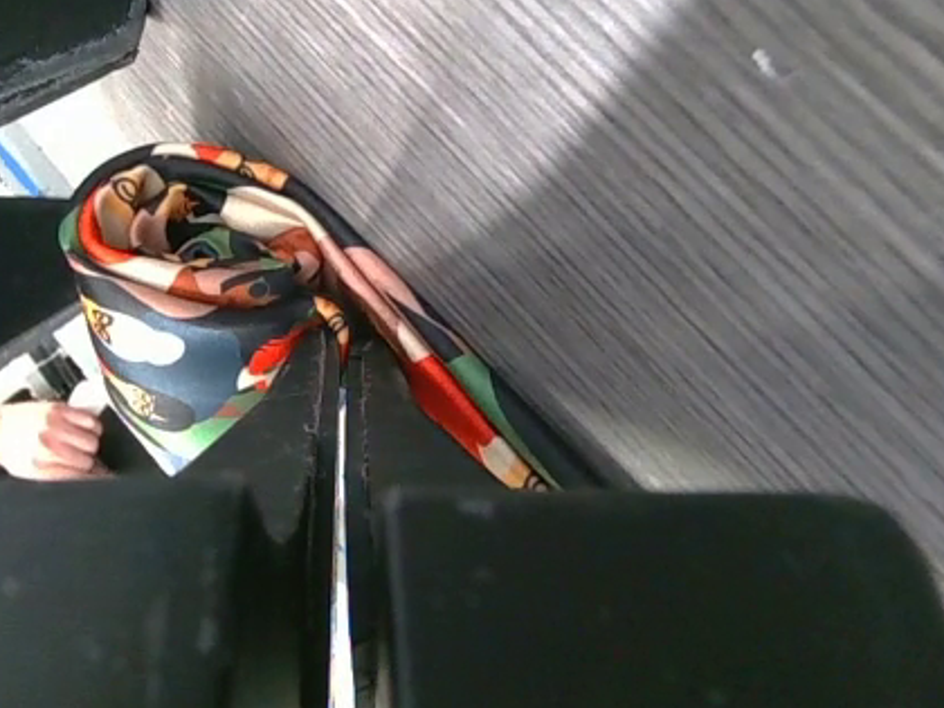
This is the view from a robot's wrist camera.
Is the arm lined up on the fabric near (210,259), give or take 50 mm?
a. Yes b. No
a. Yes
